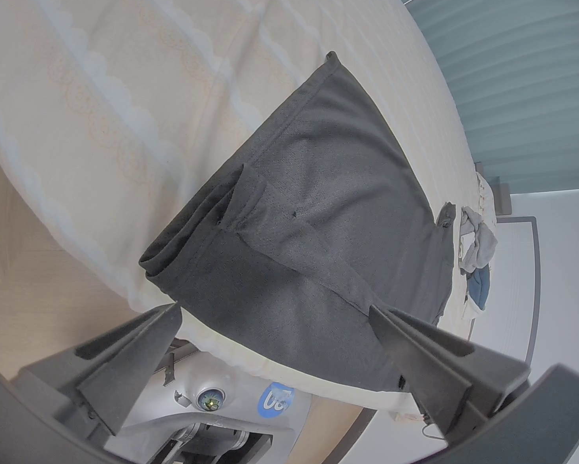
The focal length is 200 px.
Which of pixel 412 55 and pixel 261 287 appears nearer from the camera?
pixel 261 287

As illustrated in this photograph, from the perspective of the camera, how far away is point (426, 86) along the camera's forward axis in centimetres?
45.7

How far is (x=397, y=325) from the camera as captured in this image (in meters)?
0.077

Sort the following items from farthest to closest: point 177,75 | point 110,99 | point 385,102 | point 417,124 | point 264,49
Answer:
point 417,124 → point 385,102 → point 264,49 → point 177,75 → point 110,99

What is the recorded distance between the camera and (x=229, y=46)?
0.396ft

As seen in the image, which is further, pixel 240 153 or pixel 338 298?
pixel 338 298

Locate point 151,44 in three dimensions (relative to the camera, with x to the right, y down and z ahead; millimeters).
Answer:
(-93, -126, 86)

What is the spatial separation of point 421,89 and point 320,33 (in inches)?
15.78

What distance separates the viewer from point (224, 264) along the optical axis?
12.9 centimetres

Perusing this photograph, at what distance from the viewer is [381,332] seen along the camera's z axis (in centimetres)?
8.7

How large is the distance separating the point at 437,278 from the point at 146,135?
55.1cm

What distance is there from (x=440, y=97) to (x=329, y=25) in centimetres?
67.1

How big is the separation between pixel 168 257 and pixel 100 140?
0.262ft

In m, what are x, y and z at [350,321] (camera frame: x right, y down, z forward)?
(0.063, 0.092, 0.202)

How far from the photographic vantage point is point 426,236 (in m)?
0.338

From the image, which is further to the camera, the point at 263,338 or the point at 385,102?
the point at 385,102

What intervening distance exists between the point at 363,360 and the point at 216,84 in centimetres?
32.0

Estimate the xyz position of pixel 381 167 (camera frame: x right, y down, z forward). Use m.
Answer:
(0.116, -0.079, 0.238)

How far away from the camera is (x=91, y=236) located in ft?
0.284

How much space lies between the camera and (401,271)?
278 millimetres

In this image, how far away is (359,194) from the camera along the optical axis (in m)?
0.210

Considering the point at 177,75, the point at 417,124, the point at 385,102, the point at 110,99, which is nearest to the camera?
the point at 110,99

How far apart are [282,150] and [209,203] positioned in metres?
0.072
